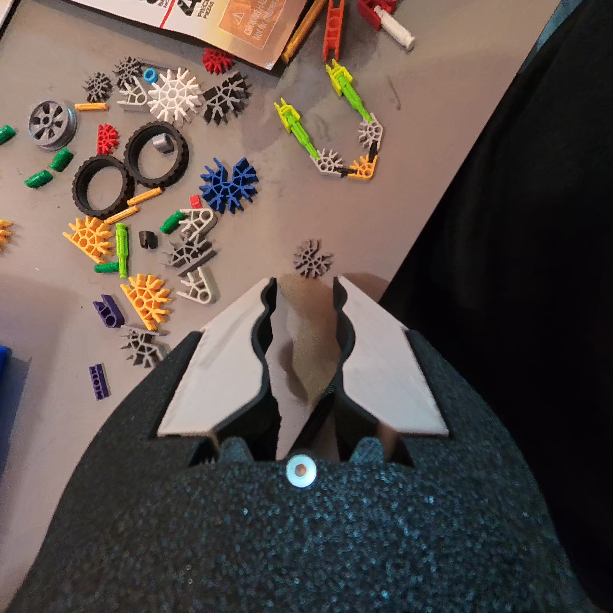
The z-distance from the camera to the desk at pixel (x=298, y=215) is 16 centimetres.
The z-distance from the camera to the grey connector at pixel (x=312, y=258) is 16 centimetres.
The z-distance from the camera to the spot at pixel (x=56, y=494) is 17 centimetres.
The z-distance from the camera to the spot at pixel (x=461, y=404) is 7 centimetres.
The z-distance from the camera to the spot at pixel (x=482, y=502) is 5 centimetres.
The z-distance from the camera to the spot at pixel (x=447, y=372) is 8 centimetres.
